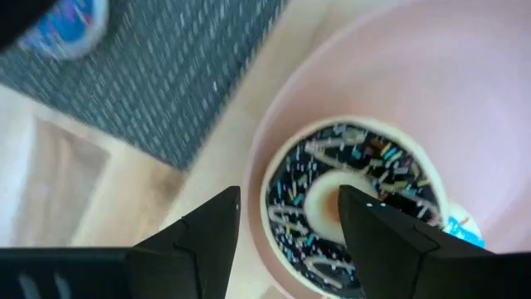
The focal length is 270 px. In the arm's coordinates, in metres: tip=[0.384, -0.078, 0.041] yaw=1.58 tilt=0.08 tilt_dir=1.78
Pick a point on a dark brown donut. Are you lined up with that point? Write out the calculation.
Dark brown donut: at (383, 169)
Where the gripper would land: (287, 184)
Offset right in the image ≈ 0.037 m
Offset up in the image ≈ 0.012 m
Image right, in the arm's axes = (cos(yaw), sin(yaw)) = (cos(1.58), sin(1.58)) = (-0.009, 1.000)
Image up, in the arm's axes = (-sin(yaw), cos(yaw)) = (-1.000, -0.009)
Move = offset right × image right + offset up × image up = 0.037 × (-0.009, 1.000) + 0.012 × (-1.000, -0.009) = (-0.012, 0.037) m
Target = tip + move = (0.384, -0.078) + (-0.012, 0.037) = (0.372, -0.041) m
Length of the move = √((-0.012)² + 0.037²) = 0.039 m
Lined up (within 0.02 m)? 0.039 ≥ 0.02, so no
